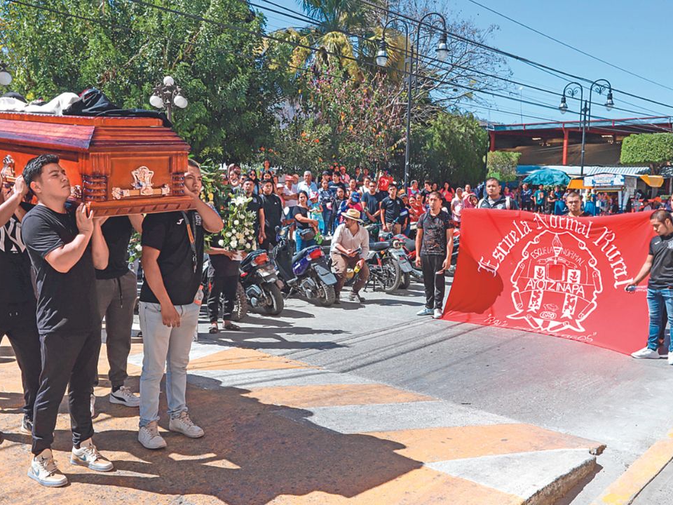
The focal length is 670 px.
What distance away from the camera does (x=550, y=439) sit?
208 inches

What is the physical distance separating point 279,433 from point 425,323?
5055 millimetres

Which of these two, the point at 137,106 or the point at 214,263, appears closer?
the point at 214,263

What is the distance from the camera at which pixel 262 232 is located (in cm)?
1109

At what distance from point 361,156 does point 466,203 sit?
12.1 m

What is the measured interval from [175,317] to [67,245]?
948 mm

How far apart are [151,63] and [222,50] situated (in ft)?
6.64

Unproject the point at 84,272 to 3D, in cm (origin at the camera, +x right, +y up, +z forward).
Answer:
(-153, -12, 400)

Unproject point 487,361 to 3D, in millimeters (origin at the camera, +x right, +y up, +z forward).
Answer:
(1734, -1254, 7785)

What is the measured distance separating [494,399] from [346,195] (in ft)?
35.8

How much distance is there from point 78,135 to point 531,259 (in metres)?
6.94

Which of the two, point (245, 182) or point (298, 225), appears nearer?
point (245, 182)

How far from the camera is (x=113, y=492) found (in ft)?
13.0

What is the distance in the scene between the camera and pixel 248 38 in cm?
1990

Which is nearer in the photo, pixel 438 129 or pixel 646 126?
pixel 438 129

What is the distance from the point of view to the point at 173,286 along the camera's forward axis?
4.49 m

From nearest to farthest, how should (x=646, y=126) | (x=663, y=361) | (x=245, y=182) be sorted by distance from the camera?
(x=663, y=361) < (x=245, y=182) < (x=646, y=126)

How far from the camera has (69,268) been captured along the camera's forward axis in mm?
3818

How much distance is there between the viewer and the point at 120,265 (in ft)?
17.3

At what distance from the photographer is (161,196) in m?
4.41

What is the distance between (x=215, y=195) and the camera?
842cm

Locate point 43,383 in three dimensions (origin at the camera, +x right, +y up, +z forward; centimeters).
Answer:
(-176, -78, 394)

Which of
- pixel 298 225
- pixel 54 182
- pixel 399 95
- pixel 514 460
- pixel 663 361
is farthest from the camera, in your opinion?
pixel 399 95
